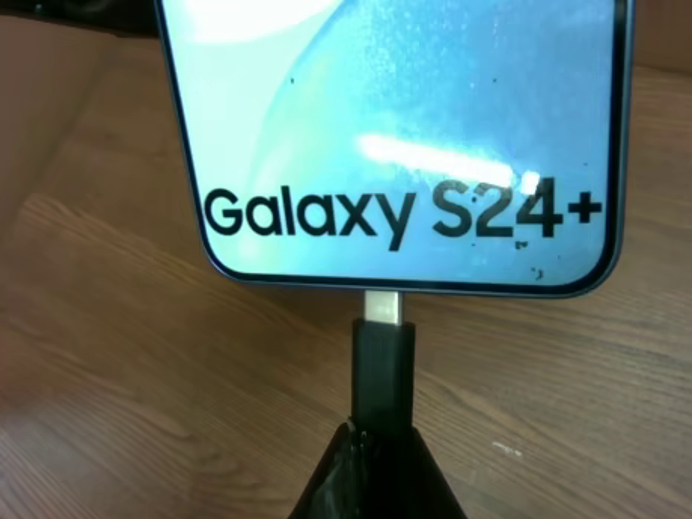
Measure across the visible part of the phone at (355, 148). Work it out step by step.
Physical size ≈ 7.0 cm
Edges: (186, 148), (624, 148)
Size in the image = 624 − 186 = 438 px
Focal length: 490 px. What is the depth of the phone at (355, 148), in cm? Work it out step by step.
Distance = focal length × physical size / size in the image = 490 × 7.0 / 438 = 7.8 cm
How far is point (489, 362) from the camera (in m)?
0.45
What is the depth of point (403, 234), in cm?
7.8
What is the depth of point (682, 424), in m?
0.39
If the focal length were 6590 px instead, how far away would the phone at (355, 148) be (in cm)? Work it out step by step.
Distance = focal length × physical size / size in the image = 6590 × 7.0 / 438 = 105.3 cm
